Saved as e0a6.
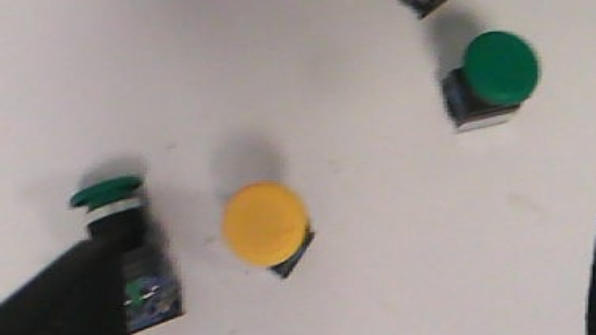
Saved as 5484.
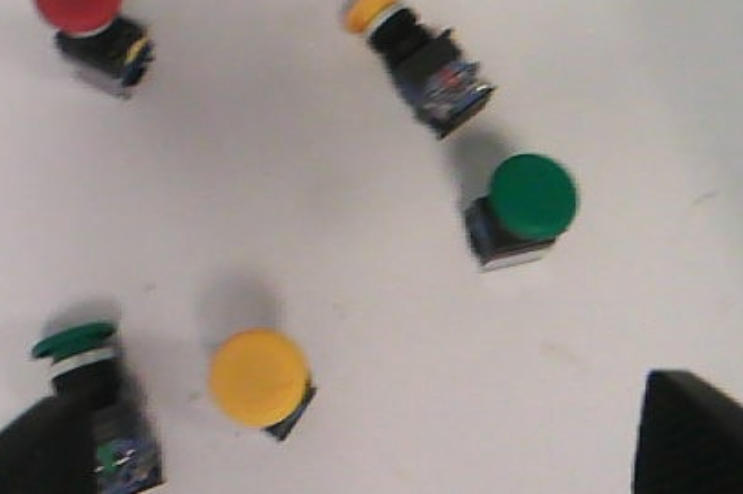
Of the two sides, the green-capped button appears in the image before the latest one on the right.
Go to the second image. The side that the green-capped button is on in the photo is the right.
